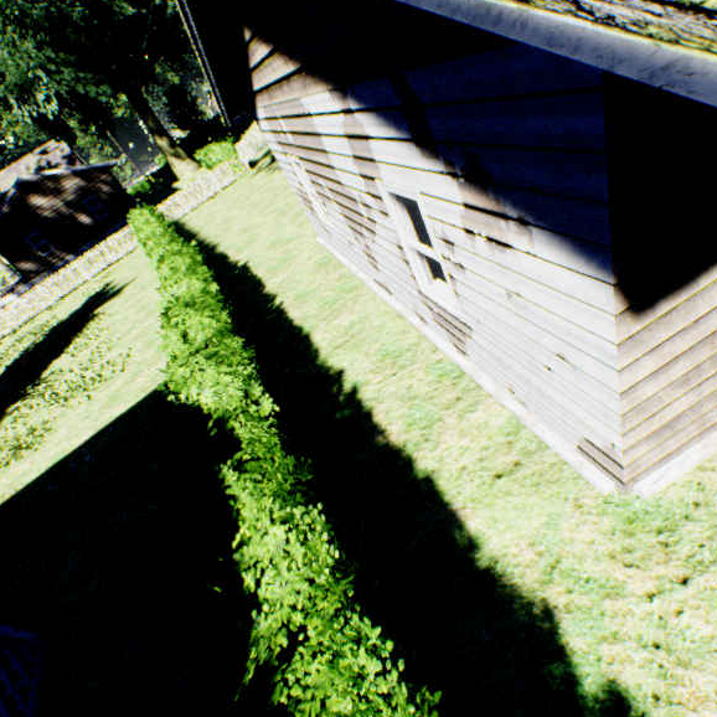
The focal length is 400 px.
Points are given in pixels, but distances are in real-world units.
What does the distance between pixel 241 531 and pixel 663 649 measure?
10.3 feet

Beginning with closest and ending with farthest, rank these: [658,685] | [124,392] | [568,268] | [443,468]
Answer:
[568,268] < [658,685] < [443,468] < [124,392]

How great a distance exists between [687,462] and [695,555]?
2.47ft

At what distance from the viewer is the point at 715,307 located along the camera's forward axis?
2591mm

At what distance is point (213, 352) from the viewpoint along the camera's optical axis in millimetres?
5794

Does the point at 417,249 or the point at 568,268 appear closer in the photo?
the point at 568,268

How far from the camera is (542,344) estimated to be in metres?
3.25

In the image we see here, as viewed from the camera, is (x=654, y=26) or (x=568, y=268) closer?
(x=654, y=26)

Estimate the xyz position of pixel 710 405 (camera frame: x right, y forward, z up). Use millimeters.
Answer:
(2853, 3227, -384)

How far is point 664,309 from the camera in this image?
2.42 metres

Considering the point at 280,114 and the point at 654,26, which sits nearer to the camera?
the point at 654,26

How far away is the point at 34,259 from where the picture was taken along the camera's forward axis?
30884 mm

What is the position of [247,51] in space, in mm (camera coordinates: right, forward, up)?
(-1776, 6515, 4891)

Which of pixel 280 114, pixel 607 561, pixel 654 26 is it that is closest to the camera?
pixel 654 26

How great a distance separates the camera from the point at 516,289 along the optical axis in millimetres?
3121

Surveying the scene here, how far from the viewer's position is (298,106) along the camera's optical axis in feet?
18.7

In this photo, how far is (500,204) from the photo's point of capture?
2668 millimetres

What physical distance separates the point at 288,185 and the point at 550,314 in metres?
19.0

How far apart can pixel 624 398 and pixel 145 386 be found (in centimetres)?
1027

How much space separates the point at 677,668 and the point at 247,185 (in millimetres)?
26936

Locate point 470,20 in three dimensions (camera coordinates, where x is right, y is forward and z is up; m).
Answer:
(0.35, 1.29, 1.06)

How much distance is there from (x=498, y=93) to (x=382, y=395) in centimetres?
432

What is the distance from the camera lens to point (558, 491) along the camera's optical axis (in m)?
3.87
